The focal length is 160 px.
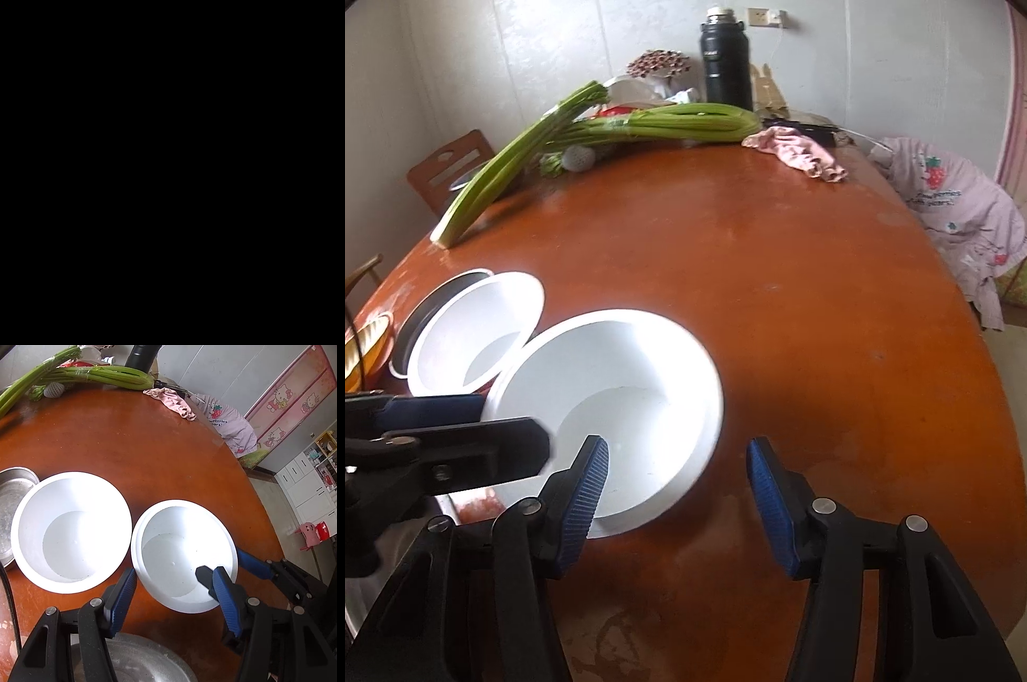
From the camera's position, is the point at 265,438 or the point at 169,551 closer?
the point at 169,551

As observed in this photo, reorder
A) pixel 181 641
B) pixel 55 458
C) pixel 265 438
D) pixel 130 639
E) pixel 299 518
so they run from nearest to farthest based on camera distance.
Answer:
pixel 130 639 < pixel 181 641 < pixel 55 458 < pixel 265 438 < pixel 299 518

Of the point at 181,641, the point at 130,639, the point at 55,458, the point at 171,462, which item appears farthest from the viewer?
the point at 171,462

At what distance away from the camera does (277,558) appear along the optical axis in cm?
27.1

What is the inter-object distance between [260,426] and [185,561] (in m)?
1.883

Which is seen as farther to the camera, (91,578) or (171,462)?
(171,462)

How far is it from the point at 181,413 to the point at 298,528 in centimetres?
255.5

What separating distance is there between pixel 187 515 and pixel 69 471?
0.173 metres

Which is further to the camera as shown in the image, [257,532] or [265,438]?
[265,438]

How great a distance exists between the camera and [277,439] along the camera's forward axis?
63.57 inches

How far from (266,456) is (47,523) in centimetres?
247.7

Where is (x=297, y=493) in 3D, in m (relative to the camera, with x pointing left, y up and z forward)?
(-2.226, 0.403, 2.169)

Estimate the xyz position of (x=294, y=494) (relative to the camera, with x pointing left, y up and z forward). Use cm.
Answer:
(-220.1, 38.1, 223.5)

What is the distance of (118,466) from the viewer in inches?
9.10

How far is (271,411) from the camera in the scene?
1.182m

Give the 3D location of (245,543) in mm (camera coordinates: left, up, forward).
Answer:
(-131, -50, 253)

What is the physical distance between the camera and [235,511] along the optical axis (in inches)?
11.19

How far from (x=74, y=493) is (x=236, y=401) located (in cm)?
152.3

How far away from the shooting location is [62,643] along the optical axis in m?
0.046

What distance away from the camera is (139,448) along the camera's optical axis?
0.271m

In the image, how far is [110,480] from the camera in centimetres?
21.3

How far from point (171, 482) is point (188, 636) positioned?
0.717 ft

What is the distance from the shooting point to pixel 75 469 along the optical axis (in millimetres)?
200
